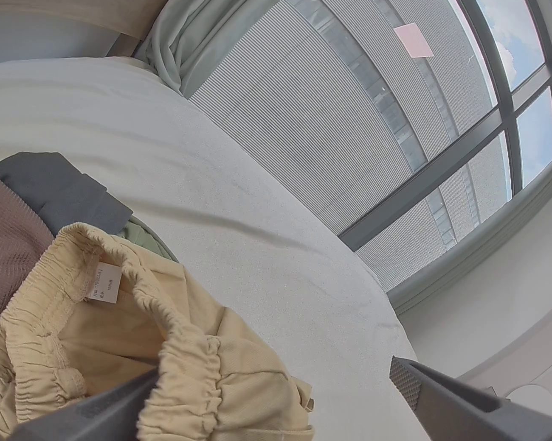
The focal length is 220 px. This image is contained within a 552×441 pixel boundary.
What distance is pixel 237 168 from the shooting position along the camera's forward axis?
73.7cm

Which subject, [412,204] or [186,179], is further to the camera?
[412,204]

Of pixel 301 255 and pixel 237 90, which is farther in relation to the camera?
pixel 237 90

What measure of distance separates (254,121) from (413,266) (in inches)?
64.99

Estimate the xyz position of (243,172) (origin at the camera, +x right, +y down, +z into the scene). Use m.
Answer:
(-0.110, -0.164, 0.751)

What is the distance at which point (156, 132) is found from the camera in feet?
1.52

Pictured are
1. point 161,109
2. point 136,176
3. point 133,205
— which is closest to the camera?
point 133,205

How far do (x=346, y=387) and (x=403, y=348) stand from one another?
738mm

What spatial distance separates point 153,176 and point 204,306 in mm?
260

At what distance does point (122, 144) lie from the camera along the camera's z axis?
339mm

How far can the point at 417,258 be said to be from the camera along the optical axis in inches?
63.34

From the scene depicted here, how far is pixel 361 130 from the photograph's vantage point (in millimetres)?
1171

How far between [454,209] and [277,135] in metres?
1.41

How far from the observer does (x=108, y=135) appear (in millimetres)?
322

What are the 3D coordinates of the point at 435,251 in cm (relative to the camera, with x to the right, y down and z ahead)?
(134.2, 22.2, 159.2)

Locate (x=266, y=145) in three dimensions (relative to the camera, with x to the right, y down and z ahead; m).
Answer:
(-0.052, -0.397, 1.156)

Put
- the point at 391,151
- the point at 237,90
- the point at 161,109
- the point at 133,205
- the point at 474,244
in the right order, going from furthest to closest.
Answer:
the point at 474,244
the point at 391,151
the point at 237,90
the point at 161,109
the point at 133,205

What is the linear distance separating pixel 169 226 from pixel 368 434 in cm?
51.0

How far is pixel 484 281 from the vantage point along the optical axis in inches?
57.54

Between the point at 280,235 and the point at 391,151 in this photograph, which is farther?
the point at 391,151

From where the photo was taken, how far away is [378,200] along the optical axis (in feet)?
4.73

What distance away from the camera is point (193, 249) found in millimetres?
312

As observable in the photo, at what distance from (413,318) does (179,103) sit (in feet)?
7.83
